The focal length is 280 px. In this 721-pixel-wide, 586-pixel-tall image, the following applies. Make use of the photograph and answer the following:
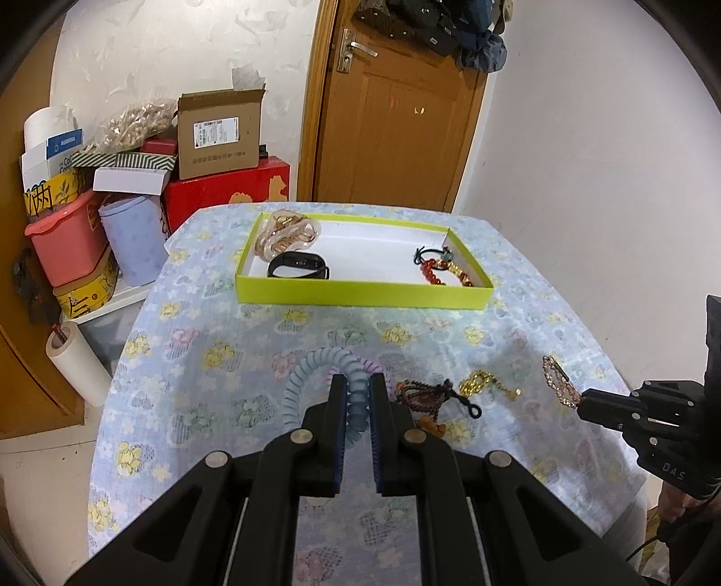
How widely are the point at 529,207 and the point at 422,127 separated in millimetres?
646

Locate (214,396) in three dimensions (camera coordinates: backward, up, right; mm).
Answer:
(-184, -65, -108)

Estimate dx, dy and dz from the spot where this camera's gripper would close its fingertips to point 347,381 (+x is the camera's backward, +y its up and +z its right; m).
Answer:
(0.010, 0.003, -0.004)

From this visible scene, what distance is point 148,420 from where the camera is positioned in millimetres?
153

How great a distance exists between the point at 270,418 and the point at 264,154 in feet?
2.994

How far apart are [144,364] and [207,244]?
0.201 metres

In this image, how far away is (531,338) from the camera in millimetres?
284

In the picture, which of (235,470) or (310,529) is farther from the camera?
(310,529)

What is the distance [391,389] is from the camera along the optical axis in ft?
0.693

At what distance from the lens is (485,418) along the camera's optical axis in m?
0.200

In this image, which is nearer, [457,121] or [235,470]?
[235,470]

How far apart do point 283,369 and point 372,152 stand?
1046 mm

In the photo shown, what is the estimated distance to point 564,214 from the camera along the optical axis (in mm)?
958

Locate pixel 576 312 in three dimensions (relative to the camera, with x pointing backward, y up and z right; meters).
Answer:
(-1.028, -0.012, 1.060)

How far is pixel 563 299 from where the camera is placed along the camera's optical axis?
36.7cm

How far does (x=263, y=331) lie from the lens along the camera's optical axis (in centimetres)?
23.9

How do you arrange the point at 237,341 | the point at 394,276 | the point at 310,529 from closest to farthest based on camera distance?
1. the point at 310,529
2. the point at 237,341
3. the point at 394,276

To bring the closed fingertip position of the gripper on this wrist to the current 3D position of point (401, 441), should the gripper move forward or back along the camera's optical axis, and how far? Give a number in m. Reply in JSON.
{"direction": "back", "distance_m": 0.054}

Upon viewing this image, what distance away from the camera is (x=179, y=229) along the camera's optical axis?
0.418 meters

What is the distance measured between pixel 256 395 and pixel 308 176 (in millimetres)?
964

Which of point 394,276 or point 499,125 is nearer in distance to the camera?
point 394,276

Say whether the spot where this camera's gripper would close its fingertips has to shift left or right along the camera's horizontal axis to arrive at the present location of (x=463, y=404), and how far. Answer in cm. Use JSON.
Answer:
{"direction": "right", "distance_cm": 8.5}

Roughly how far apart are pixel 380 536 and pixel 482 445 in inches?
4.13

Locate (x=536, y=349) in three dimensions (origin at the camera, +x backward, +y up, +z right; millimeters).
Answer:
(-271, -46, 209)

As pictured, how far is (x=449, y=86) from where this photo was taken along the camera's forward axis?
0.909 m

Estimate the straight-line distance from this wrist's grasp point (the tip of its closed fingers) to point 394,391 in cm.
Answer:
8.9

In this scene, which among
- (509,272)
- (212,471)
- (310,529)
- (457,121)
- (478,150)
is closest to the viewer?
(212,471)
